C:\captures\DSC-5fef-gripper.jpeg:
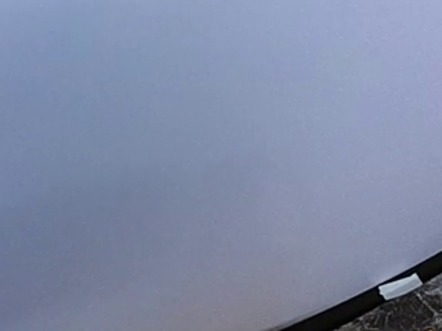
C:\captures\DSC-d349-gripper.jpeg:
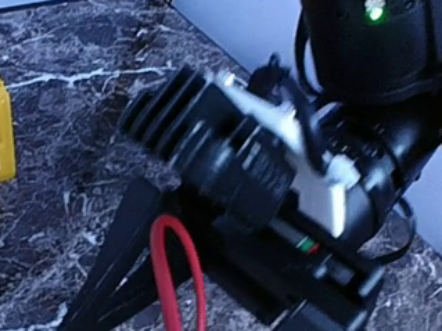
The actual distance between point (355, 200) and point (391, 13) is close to 7.5 cm.
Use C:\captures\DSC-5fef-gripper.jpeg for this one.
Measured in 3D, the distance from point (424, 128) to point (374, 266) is 19.6 cm.
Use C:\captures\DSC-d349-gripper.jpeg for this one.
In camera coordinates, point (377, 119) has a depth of 20.6 cm.
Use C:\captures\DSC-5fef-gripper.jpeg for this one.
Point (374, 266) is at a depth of 55.8 cm.
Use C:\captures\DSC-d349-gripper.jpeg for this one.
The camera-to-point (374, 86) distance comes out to 19.0 cm.
